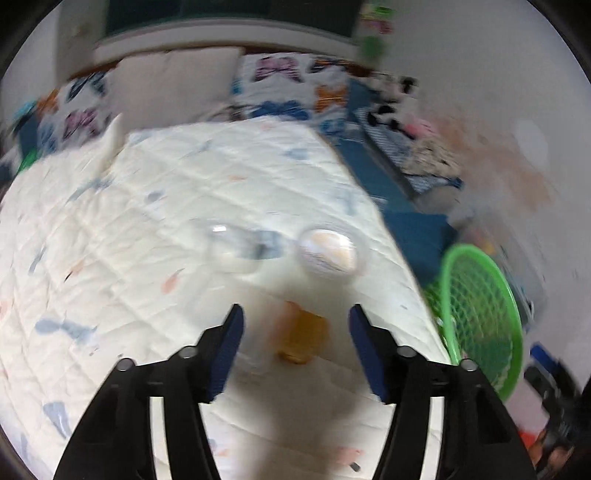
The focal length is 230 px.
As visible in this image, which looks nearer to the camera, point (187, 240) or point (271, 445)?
point (271, 445)

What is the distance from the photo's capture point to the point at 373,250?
258 millimetres

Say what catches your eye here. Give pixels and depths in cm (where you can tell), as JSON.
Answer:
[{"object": "clear lidded cup", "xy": [328, 251]}, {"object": "quilted mattress", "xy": [147, 229], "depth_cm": 20.8}]

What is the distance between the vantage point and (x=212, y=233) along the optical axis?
224 mm

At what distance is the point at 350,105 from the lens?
3.403ft

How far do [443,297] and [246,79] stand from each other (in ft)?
3.334

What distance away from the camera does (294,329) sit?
0.523 feet

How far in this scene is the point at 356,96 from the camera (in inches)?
39.56

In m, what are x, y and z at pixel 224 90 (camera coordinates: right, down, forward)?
(-0.292, -0.667, 0.737)

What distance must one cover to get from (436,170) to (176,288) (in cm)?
94.3

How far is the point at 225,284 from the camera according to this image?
195mm

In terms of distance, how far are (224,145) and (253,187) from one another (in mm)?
120

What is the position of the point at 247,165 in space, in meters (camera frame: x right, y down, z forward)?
(-0.067, -0.121, 0.303)

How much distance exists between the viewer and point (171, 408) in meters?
0.047

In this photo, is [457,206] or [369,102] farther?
[369,102]

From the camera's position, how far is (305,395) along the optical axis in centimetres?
15.3

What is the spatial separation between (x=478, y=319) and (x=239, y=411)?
473 mm

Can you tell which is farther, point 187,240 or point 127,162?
point 127,162
